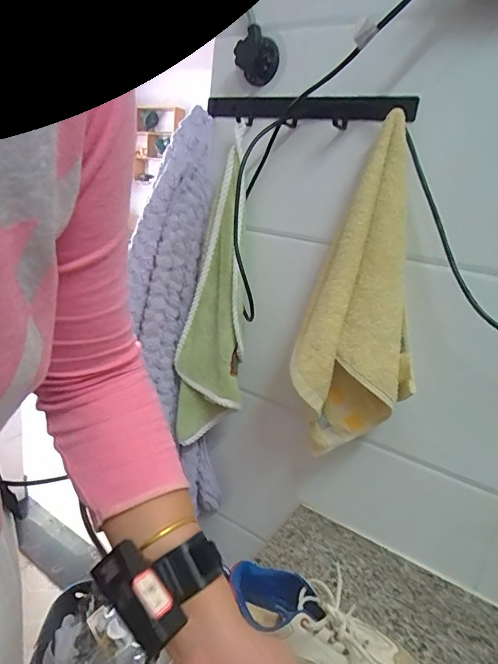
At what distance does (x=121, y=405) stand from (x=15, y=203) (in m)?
0.191

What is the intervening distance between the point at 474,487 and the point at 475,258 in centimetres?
50.1

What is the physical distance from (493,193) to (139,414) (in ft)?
2.499

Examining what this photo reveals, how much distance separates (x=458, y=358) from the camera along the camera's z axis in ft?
1.940

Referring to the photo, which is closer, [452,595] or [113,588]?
[113,588]

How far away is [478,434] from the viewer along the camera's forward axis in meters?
0.616

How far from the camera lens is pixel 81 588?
109.1cm

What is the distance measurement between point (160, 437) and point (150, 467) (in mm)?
27

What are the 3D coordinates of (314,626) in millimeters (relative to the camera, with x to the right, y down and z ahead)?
(70, 313, 454)

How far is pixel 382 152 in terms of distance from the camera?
1.856 feet

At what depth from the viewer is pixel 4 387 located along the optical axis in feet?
0.790

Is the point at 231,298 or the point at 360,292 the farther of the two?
the point at 231,298

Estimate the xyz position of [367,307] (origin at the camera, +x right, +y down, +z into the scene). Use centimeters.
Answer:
(15.4, -3.2, 55.7)

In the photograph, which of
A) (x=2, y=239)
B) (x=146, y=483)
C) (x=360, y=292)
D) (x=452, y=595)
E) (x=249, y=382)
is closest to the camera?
(x=2, y=239)

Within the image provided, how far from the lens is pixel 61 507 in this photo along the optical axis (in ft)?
5.617

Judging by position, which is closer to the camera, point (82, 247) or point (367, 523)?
point (82, 247)

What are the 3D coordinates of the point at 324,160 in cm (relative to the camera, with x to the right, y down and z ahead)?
(12.1, -27.3, 68.0)

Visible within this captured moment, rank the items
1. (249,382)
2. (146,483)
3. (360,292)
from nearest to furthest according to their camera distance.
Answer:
(146,483), (360,292), (249,382)

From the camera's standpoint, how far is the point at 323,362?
1.856 ft

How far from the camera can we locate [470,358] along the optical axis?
57.3 centimetres

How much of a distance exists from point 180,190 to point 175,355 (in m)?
0.285

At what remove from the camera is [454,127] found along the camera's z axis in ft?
3.015

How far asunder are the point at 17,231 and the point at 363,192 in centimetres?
45.8
